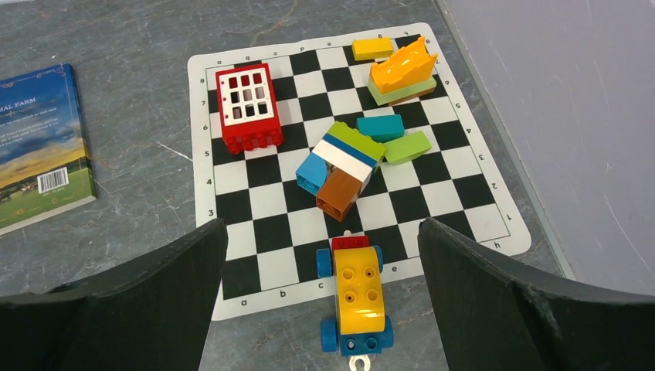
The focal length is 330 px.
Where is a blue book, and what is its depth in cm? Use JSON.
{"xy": [46, 173], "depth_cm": 36.9}
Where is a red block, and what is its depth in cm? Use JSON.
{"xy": [251, 127], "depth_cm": 36.2}
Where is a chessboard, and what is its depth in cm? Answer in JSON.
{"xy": [446, 187], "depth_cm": 36.8}
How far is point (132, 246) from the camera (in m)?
0.342
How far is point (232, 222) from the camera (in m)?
0.351
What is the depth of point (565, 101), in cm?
34.6
